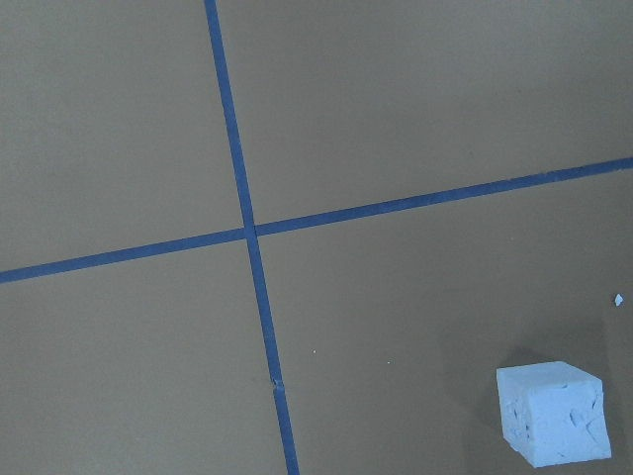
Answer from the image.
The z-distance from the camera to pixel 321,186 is 16.4 inches.
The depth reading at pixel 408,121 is 16.5 inches.
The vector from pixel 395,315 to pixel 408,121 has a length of 6.9 inches.
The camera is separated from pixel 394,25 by 16.6 inches.
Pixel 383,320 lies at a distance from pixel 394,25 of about 10.6 inches.
